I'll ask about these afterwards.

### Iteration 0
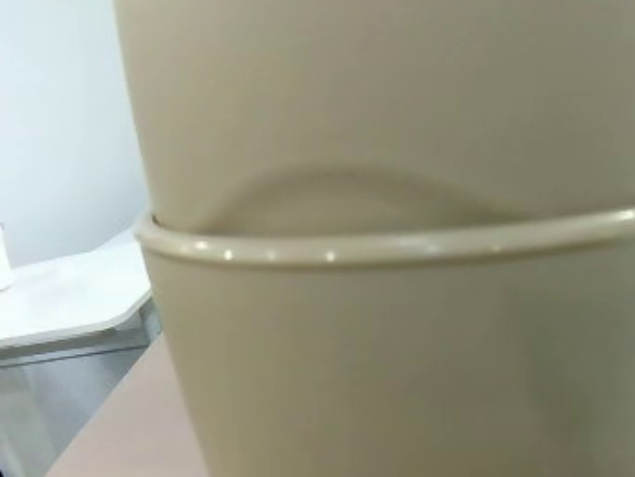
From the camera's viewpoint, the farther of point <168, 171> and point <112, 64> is point <112, 64>.
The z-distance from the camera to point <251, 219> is 7 cm.

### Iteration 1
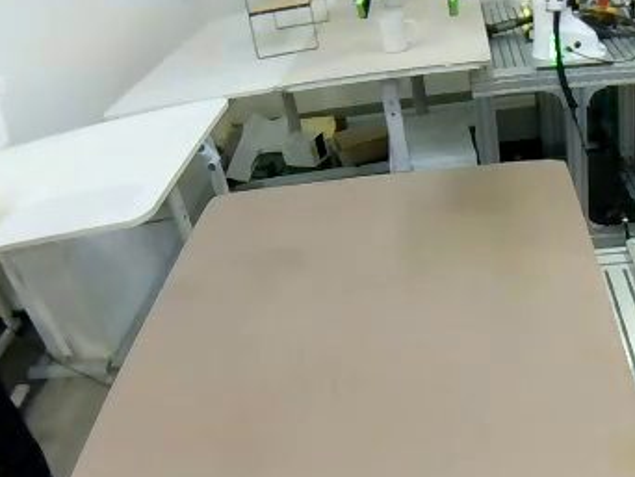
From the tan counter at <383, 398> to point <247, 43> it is 207 cm.
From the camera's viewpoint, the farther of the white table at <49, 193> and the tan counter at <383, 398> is the white table.
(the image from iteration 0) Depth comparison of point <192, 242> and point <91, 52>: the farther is point <91, 52>.
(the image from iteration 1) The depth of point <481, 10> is 251 cm.
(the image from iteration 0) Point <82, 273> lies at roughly 145 cm from the camera.
